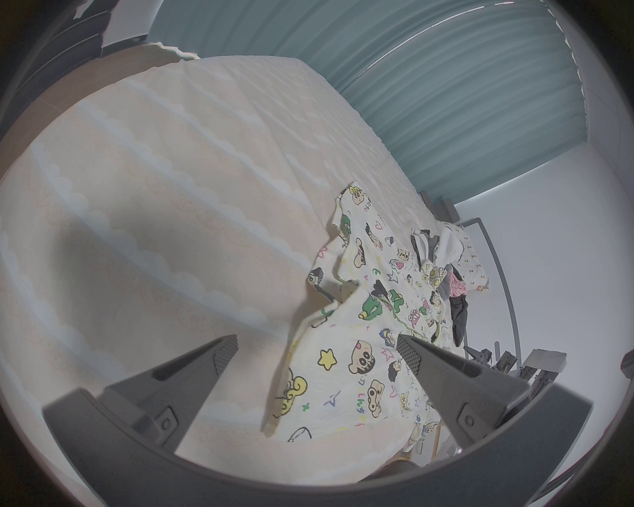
**Question:** Compute the norm of the vector from the spot at (309, 360) to the spot at (314, 341). (in cm) Round it.
**Answer:** Roughly 2 centimetres.

**Question:** Straight-line distance, the spot at (407, 169) to the spot at (419, 361), in cm? Round it.
**Answer:** Roughly 175 centimetres.

**Question:** Estimate how far from the lens the spot at (325, 342) is. (in cm) Round it.
**Answer:** Roughly 15 centimetres.

**Question:** Is it more than 33 centimetres from the camera to the spot at (301, 226)? Write 1 for yes and 0 for no.
**Answer:** 0

**Question:** Estimate the true distance between the spot at (301, 226) and the spot at (379, 370). (in cm) Round it.
**Answer:** Roughly 22 centimetres.

**Question:** The spot at (309, 360) — depth, in cm? Round it.
**Answer:** Roughly 14 centimetres.

**Question:** in the picture how much farther away the spot at (314, 341) is than the spot at (419, 361)
(in cm) Round it.
**Answer:** Roughly 8 centimetres.

